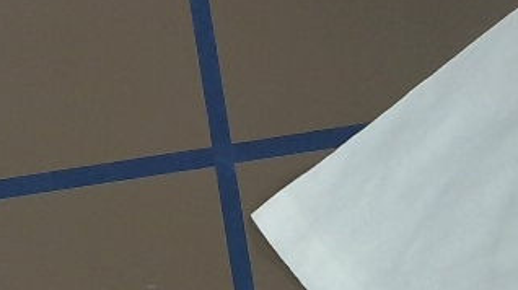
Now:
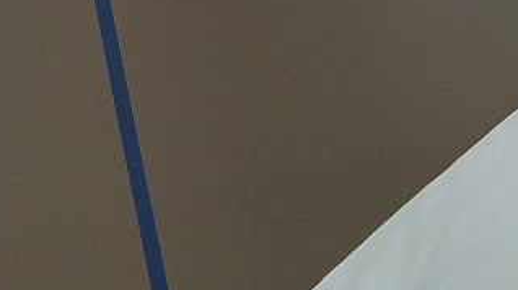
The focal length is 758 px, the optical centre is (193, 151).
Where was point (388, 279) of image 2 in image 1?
[483, 98]
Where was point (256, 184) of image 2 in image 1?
out of view
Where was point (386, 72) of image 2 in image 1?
out of view
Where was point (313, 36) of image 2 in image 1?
out of view
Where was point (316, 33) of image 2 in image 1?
out of view
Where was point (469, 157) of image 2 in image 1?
out of view
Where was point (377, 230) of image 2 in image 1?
[474, 41]
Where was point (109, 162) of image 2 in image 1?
out of view
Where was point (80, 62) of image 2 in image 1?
out of view
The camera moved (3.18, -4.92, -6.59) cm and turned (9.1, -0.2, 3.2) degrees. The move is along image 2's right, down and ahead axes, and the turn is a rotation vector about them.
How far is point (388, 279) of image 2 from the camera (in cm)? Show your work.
Same point in image 1: (483, 98)
Lens distortion: small
Corrected for the turn = (483, 98) rotated by (-9.1, 0.2, -3.2) degrees = (486, 202)
Shift in x = 486 − 388 = 98 px
Pixels from centre = 486 − 193 = 293 px
Depth = (focal length × move right − pixels from centre × move ahead) ÷ shift = (758 × 3.18 − 293 × (-6.59)) ÷ 98 = (2410.44 − (-1930.87)) ÷ 98 = 4341.31 ÷ 98 = 44.3 cm
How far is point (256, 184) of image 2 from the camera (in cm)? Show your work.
Same point in image 1: out of view, so can't triangulate
Depth by eye ≈ 46.1 cm
